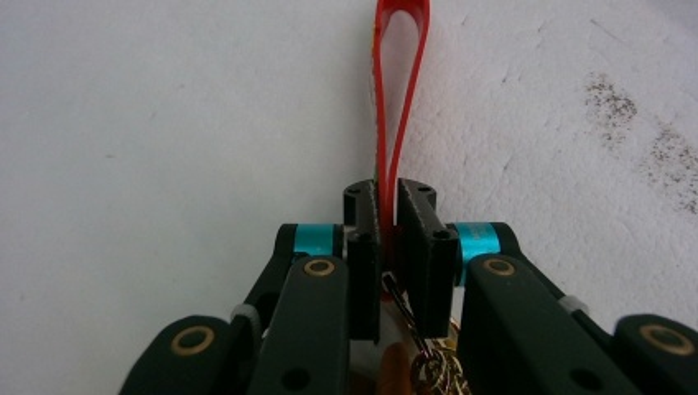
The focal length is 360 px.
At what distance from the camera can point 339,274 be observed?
67 mm

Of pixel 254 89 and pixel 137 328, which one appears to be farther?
pixel 254 89

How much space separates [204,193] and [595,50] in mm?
148

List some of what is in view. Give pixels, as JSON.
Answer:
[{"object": "metal rings", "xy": [428, 362]}]

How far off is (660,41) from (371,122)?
11.0 cm

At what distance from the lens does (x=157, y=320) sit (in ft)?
0.356

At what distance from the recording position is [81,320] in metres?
0.109

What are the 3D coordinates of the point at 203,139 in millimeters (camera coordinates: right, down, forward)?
(-50, -20, 124)

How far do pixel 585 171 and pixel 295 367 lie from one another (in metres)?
0.114

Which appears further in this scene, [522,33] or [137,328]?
[522,33]

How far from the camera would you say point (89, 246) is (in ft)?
0.378

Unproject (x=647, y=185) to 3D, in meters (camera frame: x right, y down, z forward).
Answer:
(0.097, -0.004, 0.115)

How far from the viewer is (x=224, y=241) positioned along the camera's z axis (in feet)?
0.375

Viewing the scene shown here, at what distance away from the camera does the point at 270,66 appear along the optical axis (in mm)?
131

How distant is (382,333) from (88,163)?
0.373 feet

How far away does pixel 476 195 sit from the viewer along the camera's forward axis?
0.381 ft

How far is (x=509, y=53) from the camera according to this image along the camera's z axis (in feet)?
0.427
